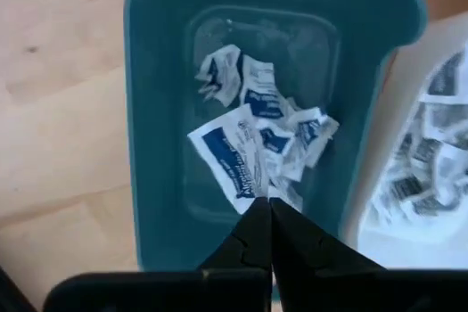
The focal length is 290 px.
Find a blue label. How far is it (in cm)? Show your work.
Pixel: (266, 104)
Edge pixels: (244, 101), (280, 108)
Size in the image = sqrt((280 - 244)**2 + (108 - 101)**2) = 37 px
Actual size ~ 2.7 cm
Depth = focal length * actual size / size in the image = 290 * 2.7 / 37 = 21.2 cm
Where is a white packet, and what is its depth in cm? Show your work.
Pixel: (234, 164)
Edge pixels: (214, 174), (261, 145)
Size in the image = sqrt((261 - 214)**2 + (174 - 145)**2) = 55 px
Actual size ~ 2.3 cm
Depth = focal length * actual size / size in the image = 290 * 2.3 / 55 = 12.1 cm
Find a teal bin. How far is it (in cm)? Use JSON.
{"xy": [327, 35], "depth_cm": 20.4}
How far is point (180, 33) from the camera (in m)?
0.20
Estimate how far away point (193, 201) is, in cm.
24.9
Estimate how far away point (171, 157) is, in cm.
22.2
